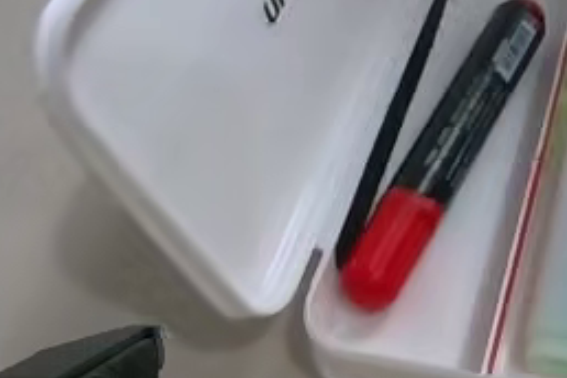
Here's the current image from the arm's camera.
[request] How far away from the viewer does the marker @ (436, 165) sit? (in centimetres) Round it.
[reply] 24
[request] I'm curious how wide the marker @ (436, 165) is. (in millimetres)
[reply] 17
